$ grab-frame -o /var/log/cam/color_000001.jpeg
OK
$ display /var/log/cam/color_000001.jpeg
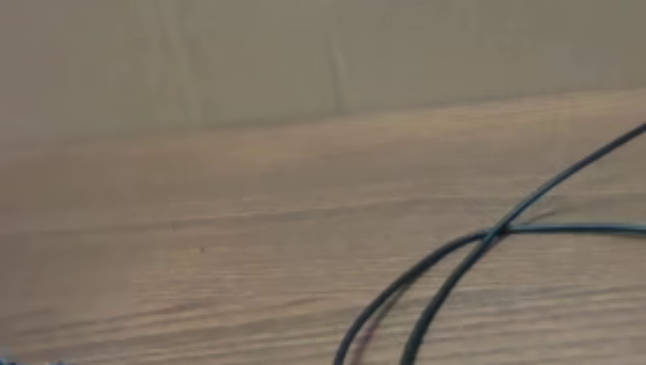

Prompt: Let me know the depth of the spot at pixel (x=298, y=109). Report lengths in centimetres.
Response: 67.9 centimeters

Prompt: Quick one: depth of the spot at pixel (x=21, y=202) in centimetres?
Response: 64.7 centimeters

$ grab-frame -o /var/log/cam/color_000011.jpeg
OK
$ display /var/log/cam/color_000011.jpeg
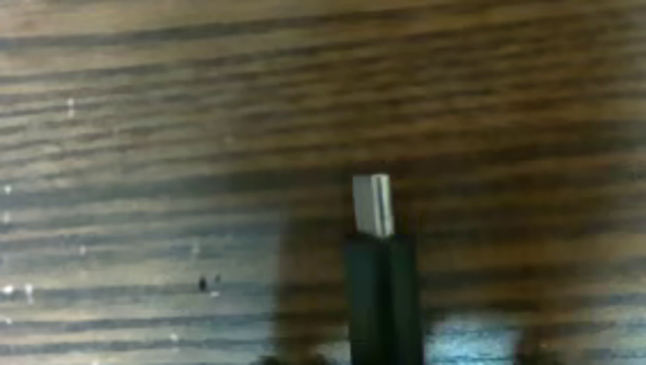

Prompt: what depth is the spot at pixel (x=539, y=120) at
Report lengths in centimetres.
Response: 8.6 centimeters

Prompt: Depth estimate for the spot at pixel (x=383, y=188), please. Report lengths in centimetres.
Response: 9.3 centimeters

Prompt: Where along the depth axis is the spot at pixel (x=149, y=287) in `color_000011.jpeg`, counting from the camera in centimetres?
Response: 10.6 centimeters

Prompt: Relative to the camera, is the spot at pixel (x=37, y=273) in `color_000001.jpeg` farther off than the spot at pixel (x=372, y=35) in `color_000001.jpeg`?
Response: nope

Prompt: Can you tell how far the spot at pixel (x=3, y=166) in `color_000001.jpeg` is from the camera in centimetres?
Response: 73.1 centimeters

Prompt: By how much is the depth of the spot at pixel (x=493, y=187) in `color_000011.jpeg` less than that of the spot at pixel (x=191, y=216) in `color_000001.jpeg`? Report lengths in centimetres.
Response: 46.8 centimeters

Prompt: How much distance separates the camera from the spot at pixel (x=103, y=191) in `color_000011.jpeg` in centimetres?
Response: 10.2 centimeters

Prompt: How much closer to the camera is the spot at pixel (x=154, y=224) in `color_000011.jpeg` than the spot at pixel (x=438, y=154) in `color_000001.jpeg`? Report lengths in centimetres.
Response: 45.4 centimeters

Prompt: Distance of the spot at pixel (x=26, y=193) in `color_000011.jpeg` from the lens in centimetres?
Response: 10.5 centimeters

